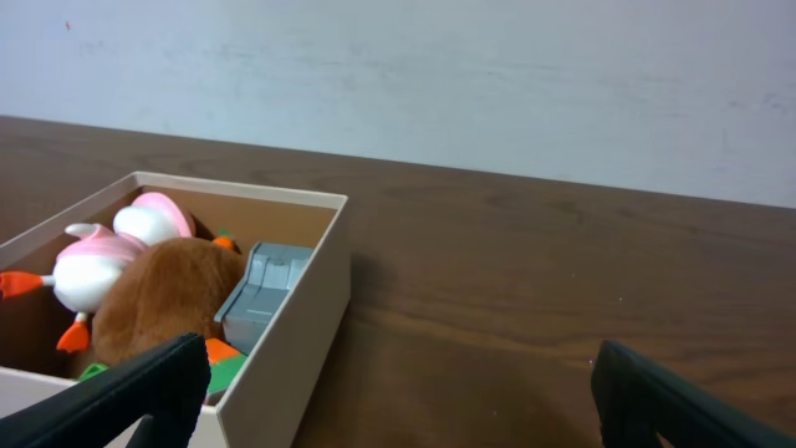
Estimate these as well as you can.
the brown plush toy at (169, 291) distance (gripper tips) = 19.9 cm.
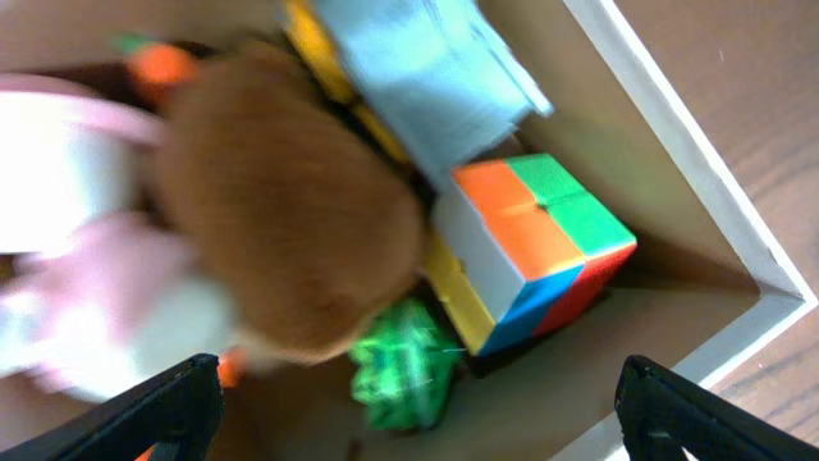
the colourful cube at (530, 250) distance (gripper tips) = 5.9 cm.
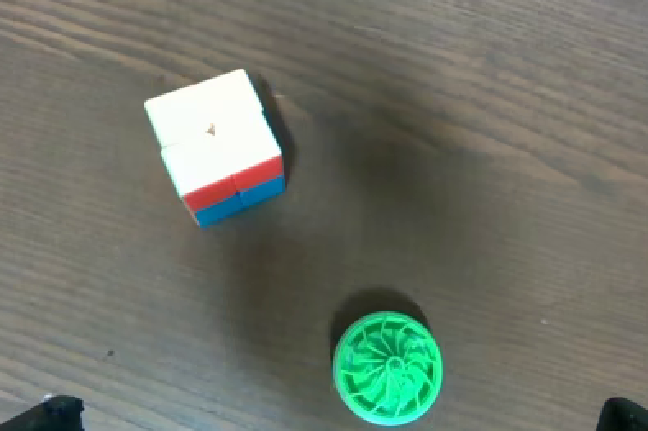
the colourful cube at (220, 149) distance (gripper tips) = 16.7 cm.
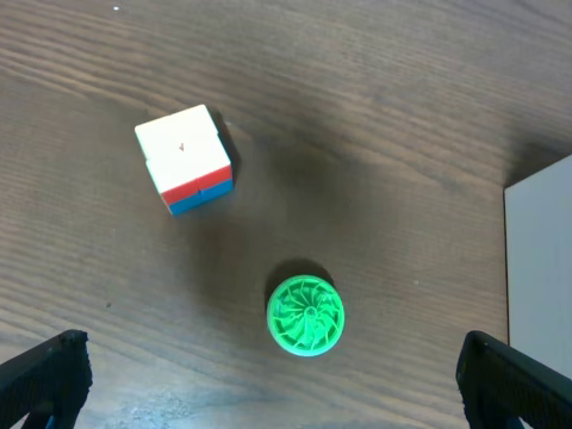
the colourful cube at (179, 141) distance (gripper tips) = 18.3 cm.
